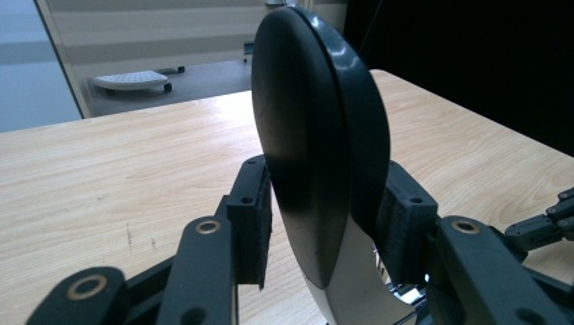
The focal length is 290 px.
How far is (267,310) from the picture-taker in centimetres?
25.2

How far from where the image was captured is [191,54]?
1.480 meters

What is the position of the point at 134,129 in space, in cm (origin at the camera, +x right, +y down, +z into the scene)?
(-24.1, -5.2, 46.1)

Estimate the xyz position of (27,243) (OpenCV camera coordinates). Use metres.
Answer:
(-0.254, 0.079, 0.286)

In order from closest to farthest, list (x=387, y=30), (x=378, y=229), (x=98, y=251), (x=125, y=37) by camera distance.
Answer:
(x=378, y=229)
(x=98, y=251)
(x=125, y=37)
(x=387, y=30)

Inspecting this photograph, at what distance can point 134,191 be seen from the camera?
35.3cm

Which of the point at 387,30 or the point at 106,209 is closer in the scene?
the point at 106,209

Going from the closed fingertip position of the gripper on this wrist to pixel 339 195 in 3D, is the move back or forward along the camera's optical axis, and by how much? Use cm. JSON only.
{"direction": "back", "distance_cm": 3.9}

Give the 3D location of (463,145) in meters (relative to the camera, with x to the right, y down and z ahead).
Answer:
(0.298, -0.028, 0.495)

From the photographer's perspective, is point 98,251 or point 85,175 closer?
point 98,251

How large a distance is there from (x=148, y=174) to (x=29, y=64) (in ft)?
3.708

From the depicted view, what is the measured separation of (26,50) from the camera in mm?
1068

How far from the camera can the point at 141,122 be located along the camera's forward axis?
1.565ft

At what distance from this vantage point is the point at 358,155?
0.071m

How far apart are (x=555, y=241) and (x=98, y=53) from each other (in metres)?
1.531

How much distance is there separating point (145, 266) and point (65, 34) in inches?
50.49

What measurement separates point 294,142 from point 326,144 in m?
0.011

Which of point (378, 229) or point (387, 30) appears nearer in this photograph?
point (378, 229)

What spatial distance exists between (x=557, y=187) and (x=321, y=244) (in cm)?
50.8

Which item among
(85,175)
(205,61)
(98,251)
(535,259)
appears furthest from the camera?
(205,61)

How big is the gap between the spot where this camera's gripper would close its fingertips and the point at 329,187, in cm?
4.0

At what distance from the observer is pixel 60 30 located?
112.5cm

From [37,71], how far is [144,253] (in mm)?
1244

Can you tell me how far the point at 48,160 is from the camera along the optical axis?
0.385 m

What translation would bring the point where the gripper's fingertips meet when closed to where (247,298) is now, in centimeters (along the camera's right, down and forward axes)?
(-4.6, 11.4, 14.6)

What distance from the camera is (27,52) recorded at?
107.2cm

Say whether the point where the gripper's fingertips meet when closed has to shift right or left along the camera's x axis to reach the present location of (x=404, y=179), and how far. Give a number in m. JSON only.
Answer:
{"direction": "right", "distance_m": 0.025}
